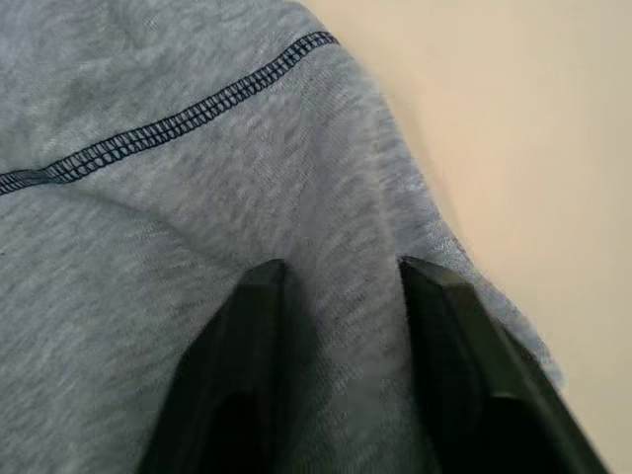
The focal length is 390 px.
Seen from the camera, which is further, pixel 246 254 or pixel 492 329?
pixel 246 254

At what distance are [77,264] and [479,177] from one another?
0.106 m

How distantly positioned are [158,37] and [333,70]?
54 mm

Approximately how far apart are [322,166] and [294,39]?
4.3cm

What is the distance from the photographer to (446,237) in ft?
0.301

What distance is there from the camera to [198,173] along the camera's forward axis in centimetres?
10.2

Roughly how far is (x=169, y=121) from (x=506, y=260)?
9.8 cm

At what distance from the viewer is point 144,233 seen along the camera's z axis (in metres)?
0.096

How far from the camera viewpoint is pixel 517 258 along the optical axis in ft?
0.334

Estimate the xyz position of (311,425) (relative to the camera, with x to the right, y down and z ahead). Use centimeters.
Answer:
(0.0, 3.5, 7.1)

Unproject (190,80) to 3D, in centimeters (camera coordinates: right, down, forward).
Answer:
(-3.4, -4.4, 11.0)

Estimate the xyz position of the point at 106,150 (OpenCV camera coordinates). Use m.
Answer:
(-0.054, -0.023, 0.103)

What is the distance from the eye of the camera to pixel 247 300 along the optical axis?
70 millimetres

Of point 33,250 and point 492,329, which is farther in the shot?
point 33,250

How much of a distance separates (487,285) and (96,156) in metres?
0.103

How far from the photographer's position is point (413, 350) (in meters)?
0.074

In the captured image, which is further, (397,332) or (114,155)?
(114,155)

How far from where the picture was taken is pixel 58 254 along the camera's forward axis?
9.4 centimetres

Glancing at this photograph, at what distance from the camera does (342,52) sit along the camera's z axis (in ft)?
0.347

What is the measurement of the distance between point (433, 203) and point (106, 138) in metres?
0.087

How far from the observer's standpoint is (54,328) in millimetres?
85
